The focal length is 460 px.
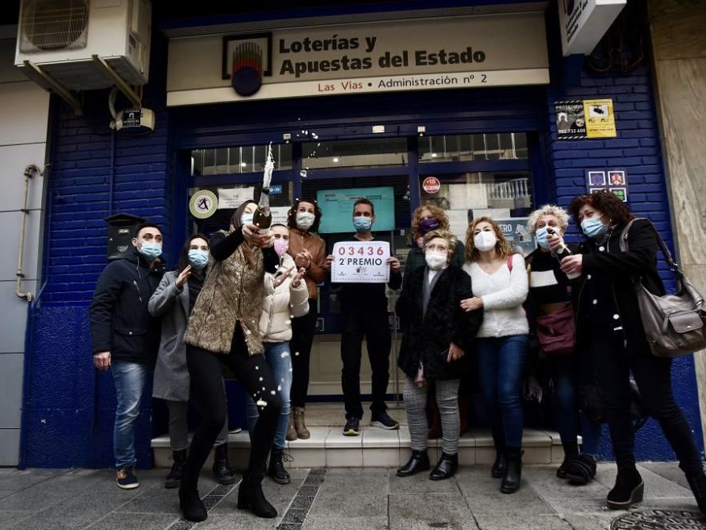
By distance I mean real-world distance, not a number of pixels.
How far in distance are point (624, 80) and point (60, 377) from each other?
6.24 m

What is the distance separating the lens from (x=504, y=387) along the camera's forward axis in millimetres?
3321

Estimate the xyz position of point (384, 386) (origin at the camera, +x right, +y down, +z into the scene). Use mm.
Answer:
(285, 1099, 4129)

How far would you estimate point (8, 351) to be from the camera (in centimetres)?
446

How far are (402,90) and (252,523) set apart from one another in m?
4.12

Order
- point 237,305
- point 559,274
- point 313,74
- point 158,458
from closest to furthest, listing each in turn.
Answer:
1. point 237,305
2. point 559,274
3. point 158,458
4. point 313,74

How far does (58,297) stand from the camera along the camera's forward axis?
4.58 metres

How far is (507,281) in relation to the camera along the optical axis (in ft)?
11.1

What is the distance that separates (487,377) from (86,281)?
3.94m

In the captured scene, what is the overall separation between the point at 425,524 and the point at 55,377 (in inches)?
146

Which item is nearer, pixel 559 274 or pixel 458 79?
pixel 559 274

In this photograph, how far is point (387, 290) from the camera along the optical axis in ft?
17.0

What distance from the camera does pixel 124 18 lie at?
14.2ft

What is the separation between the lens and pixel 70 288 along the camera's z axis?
180 inches

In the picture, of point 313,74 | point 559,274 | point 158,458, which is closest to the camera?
point 559,274

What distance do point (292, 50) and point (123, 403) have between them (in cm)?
387

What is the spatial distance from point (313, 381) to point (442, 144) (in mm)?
3038

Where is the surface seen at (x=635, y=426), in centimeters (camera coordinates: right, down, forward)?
(195, 111, 319)

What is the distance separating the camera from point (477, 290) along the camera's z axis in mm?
3470

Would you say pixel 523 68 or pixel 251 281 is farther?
pixel 523 68

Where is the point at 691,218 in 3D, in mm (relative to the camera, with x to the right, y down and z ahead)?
(3145, -434, 4313)

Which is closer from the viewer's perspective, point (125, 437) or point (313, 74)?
point (125, 437)

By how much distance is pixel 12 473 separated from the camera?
415cm
